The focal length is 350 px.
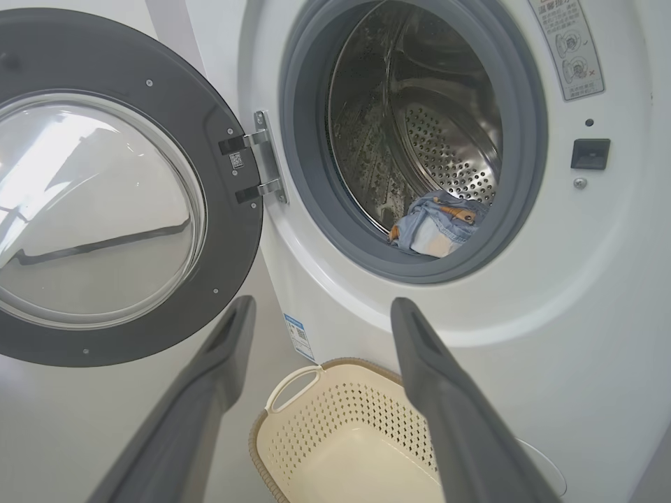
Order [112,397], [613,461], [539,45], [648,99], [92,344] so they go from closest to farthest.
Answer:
[648,99], [539,45], [613,461], [92,344], [112,397]

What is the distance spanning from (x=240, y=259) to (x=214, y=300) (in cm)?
7.5

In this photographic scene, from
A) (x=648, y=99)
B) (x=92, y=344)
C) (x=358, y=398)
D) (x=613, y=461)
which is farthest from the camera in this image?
(x=358, y=398)

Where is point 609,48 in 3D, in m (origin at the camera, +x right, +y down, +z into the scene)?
(0.165, -0.123, 0.209)

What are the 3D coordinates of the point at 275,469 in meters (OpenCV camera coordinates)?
(-0.084, 0.304, 0.466)

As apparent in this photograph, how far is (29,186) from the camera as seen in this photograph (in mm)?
336

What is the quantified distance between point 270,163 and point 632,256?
0.41 metres

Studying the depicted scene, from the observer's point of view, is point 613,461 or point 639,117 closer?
point 639,117

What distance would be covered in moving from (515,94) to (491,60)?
3.1cm

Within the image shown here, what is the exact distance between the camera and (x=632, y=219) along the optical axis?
23.1cm

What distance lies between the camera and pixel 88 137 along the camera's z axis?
349mm

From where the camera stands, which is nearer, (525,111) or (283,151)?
(525,111)

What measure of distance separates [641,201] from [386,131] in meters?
0.47

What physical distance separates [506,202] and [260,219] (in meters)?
0.34

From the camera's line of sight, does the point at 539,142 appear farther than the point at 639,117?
Yes

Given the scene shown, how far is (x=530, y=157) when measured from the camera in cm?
26.9

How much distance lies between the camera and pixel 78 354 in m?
0.43

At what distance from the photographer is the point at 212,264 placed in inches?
19.30

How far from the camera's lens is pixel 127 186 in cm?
38.3

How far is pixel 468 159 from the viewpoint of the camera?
57.5 centimetres

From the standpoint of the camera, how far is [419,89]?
23.19 inches

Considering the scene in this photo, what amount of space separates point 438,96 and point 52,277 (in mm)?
615

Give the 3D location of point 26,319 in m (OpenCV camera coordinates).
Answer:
(-0.373, 0.083, 0.375)
